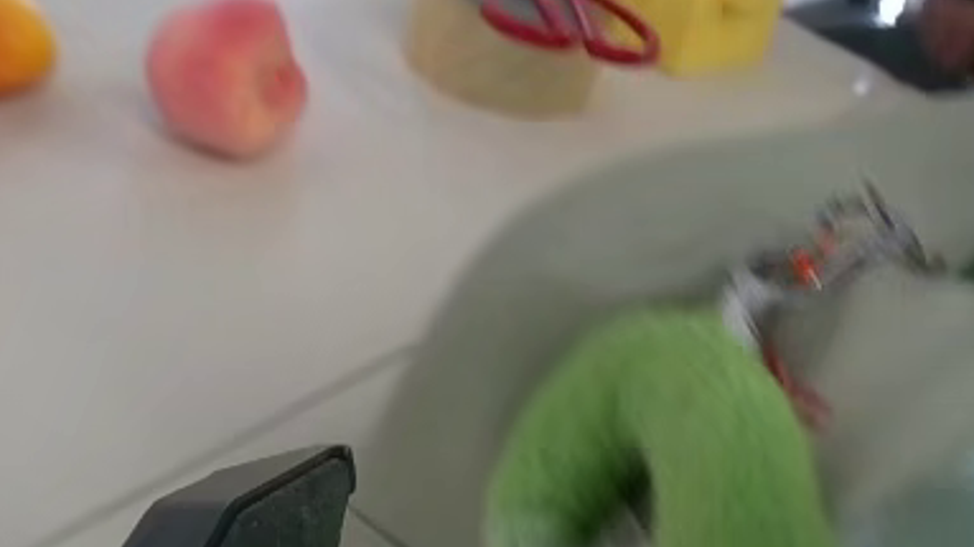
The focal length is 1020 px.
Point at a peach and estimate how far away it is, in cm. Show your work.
Pixel: (225, 75)
Opposite edges: (198, 2), (253, 156)
Size in the image = √((253 − 198)² + (156 − 2)²) = 164 px
True size ≈ 5.8 cm
Distance from the camera = focal length × true size / size in the image = 1020 × 5.8 / 164 = 36.1 cm
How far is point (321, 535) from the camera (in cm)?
9.4
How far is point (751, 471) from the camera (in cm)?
11.5
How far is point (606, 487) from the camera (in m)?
0.14
